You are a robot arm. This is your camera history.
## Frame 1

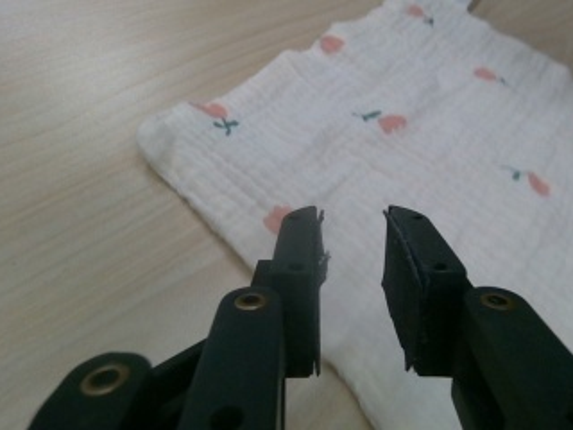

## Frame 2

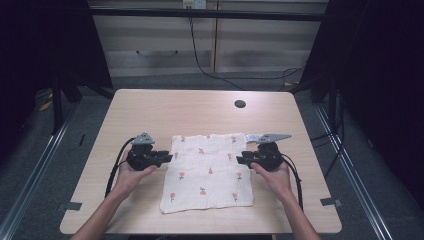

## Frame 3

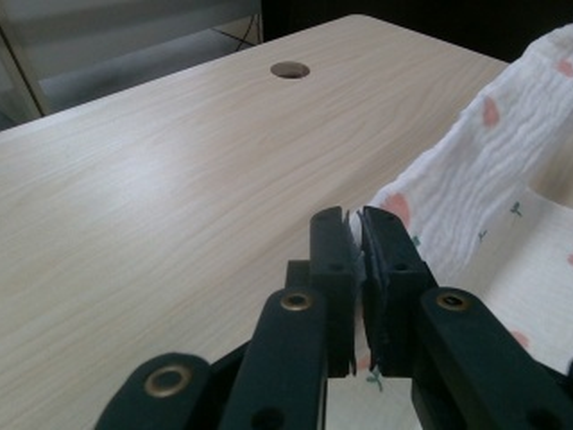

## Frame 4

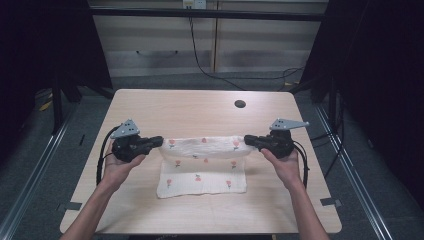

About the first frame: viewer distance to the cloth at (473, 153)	20.6cm
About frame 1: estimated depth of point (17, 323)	13.7cm
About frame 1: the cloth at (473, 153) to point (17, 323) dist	21.7cm
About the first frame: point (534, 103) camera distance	24.4cm
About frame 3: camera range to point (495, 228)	28.8cm
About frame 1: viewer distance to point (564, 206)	19.4cm
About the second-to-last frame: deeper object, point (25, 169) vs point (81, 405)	Point (25, 169)
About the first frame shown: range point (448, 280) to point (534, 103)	23.6cm
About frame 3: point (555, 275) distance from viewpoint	25.8cm
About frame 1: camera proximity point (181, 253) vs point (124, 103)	Point (181, 253)
